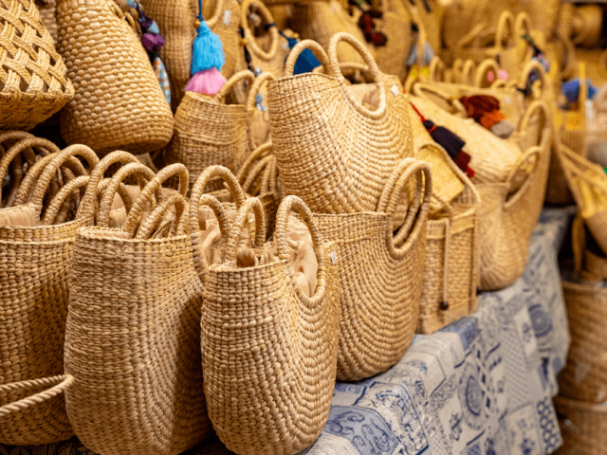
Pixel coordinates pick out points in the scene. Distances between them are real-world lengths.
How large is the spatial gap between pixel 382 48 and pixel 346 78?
1.43 feet

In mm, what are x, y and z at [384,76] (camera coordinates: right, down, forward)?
(193, -360, 1280)

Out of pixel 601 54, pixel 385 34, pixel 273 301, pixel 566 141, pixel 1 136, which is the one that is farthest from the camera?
pixel 601 54

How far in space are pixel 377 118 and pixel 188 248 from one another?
560mm

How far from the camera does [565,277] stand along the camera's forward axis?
2.58m

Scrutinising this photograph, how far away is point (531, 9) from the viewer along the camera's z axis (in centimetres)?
309

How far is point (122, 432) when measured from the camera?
29.7 inches

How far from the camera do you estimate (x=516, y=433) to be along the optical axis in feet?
5.17

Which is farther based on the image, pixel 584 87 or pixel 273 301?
pixel 584 87

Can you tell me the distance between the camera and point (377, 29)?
2156 millimetres

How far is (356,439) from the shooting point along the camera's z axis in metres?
0.91

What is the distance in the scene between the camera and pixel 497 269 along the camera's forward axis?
168 centimetres

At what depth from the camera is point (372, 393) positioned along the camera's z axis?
1062mm

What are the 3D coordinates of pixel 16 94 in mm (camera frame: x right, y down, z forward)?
(-480, -223, 899)

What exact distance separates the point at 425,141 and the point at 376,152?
1.33 ft

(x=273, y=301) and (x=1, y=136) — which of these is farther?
(x=1, y=136)

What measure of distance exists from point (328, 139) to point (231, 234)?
36 cm

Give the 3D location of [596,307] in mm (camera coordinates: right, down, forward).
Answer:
(1236, 338, 2271)

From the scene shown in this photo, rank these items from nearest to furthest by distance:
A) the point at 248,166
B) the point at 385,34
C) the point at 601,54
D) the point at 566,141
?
the point at 248,166
the point at 385,34
the point at 566,141
the point at 601,54

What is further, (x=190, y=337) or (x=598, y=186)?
(x=598, y=186)

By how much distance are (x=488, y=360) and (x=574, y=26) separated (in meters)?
2.66

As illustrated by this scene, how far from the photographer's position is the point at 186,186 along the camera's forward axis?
0.98m

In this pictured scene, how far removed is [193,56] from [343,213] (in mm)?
622
